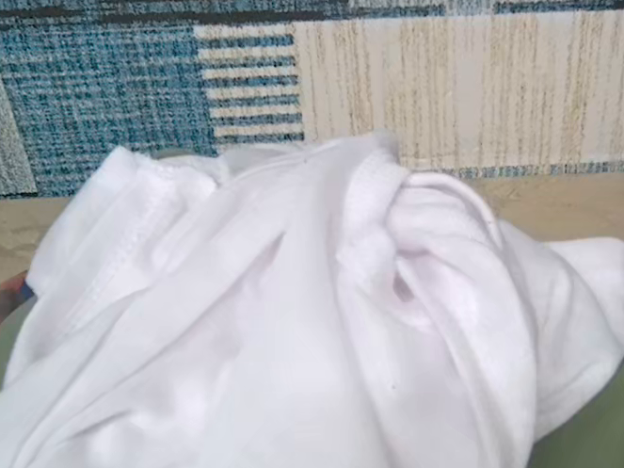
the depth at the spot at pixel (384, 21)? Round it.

18 inches

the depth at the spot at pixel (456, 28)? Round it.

18 inches

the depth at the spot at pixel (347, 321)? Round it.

6 inches

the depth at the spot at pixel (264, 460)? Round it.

6 inches

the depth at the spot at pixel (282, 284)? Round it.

7 inches

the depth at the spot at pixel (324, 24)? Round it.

18 inches

